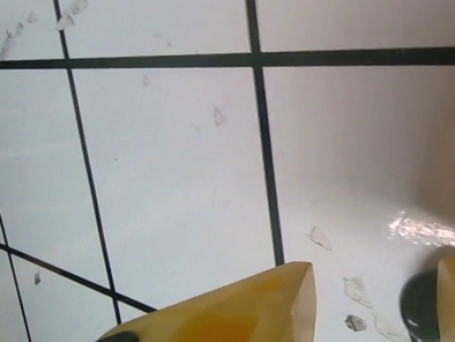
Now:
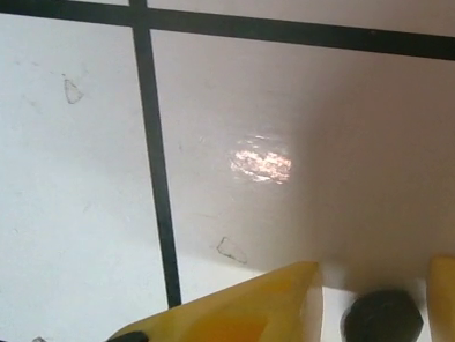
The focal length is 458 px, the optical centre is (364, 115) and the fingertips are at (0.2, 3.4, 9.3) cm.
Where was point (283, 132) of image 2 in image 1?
[352, 136]
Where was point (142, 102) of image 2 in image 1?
[259, 120]
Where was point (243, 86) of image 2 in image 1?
[322, 102]
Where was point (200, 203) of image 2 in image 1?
[297, 198]
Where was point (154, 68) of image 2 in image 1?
[265, 95]
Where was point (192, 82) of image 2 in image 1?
[289, 102]
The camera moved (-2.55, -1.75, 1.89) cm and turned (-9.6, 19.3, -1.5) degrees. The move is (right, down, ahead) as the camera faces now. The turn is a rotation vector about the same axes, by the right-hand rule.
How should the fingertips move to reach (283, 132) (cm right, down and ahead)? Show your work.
In image 1: (352, 136)
Lens distortion: small
With the camera's turn undone = (352, 136) rotated by (9.6, -19.3, 1.5) degrees = (189, 54)
Shift in x = 189 - 283 = -94 px
Pixels from centre = 189 - 364 = -175 px
Depth = (focal length · move right - pixels from centre · move ahead) / shift = (458 · (-2.55) - (-175) · 1.89) / (-94) = (-1167.9 - (-330.75)) / (-94) = -837.15 / (-94) = 8.9 cm
Right of the camera = (x - centre x) · depth / focal length = (283 - 364) · 8.9 / 458 = -1.6 cm
Down from the camera = (y - centre y) · depth / focal length = (132 - 115) · 8.9 / 458 = 0.3 cm
From the fingertips = (right, down, depth) - fingertips = (-1.6, 0.3, 8.9) - (0.2, 3.4, 9.3) = (-1.8, -3.1, -0.4) cm
Between the fingers? no
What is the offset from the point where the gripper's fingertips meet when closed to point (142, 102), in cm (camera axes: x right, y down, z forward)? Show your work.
In image 1: (259, 120)
Lens distortion: small
With the camera's turn undone = (259, 120) rotated by (9.6, -19.3, 1.5) degrees = (73, 31)
Shift in y = 31 - 102 = -71 px
Pixels from centre = 31 - 115 = -84 px
Depth = (focal length · move down - pixels from centre · move ahead) / shift = (458 · (-1.75) - (-84) · 1.89) / (-71) = (-801.5 - (-158.76)) / (-71) = -642.74 / (-71) = 9.1 cm
Right of the camera = (x - centre x) · depth / focal length = (142 - 364) · 9.1 / 458 = -4.4 cm
Down from the camera = (y - centre y) · depth / focal length = (102 - 115) · 9.1 / 458 = -0.3 cm
From the fingertips = (right, down, depth) - fingertips = (-4.4, -0.3, 9.1) - (0.2, 3.4, 9.3) = (-4.6, -3.7, -0.2) cm
Between the fingers? no
